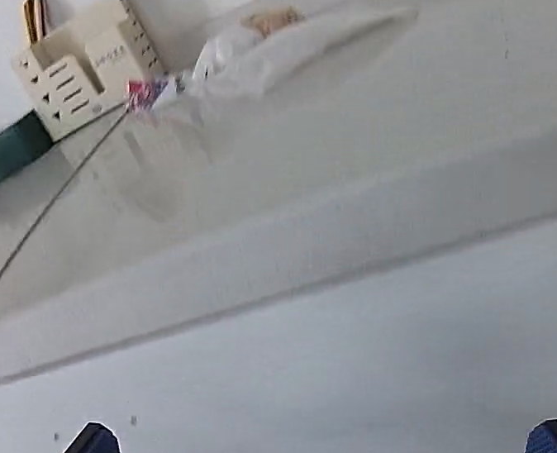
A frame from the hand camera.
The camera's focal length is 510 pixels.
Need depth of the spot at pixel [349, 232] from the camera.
About 10.0 in.
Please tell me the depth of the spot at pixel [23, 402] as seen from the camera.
About 14.5 in.
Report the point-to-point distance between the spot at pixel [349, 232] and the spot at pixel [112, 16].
About 25.2 in.
